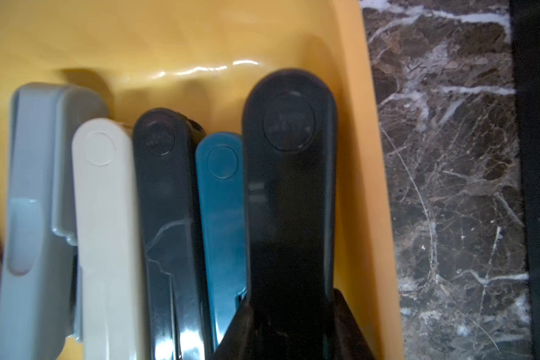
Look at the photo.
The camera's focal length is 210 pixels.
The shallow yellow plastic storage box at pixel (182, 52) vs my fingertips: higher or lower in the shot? higher
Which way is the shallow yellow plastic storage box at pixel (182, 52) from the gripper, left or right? left
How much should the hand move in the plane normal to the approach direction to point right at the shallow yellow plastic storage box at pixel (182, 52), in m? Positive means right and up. (-0.064, 0.097)
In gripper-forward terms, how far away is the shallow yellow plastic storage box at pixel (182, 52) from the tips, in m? 0.075
